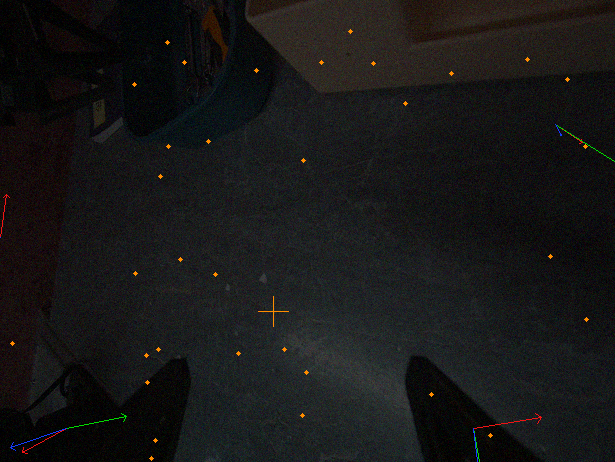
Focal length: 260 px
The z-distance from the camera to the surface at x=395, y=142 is 0.197 meters.
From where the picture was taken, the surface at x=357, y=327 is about 0.203 meters away.
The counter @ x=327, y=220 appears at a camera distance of 0.219 meters.
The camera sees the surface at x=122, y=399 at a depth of 0.363 meters.
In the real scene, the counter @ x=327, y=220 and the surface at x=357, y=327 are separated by 0.082 meters, point to point.
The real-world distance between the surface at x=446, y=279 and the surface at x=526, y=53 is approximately 0.124 meters.
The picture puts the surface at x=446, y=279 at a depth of 0.177 meters.
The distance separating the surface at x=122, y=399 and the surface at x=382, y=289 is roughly 0.408 meters.
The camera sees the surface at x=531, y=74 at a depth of 0.159 meters.
